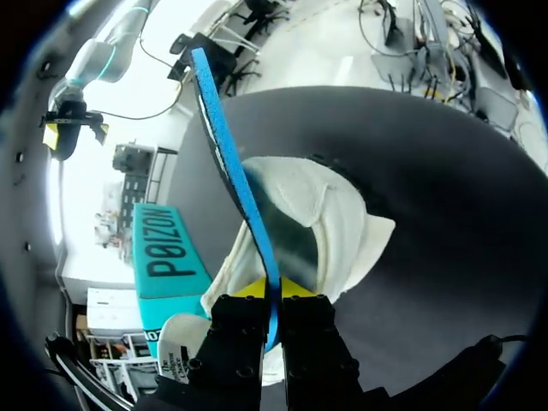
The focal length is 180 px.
Prompt: Under 6 inches from the camera, the blue insole at <235, 163>?
Response: Yes.

Prompt: Under 2.2 inches from the camera, pixel <217, 309>?
Response: No.

Prompt: Under 7 inches from the camera, pixel <191, 274>?
Response: No.

Prompt: Under 140 inches from the camera, pixel <253, 90>?
Response: Yes.

Prompt: Under 13 inches from the camera, pixel <298, 93>?
Response: Yes.

Prompt: Under 2 inches from the camera, pixel <265, 253>?
Response: No.

Prompt: Pixel <277, 90> — depth?
Response: 10.3 inches.

Prompt: Compute the depth of pixel <147, 122> in camera coordinates.
Response: 77.2 inches.

